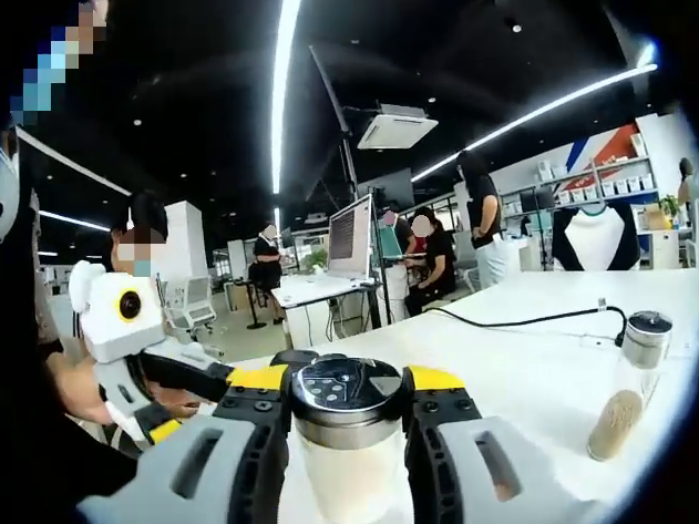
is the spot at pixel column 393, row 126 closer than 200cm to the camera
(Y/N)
N

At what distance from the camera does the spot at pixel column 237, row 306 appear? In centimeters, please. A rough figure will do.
467

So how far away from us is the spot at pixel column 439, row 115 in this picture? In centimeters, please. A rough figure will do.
296

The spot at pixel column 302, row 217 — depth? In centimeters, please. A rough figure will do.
564

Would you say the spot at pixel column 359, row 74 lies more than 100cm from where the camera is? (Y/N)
Y

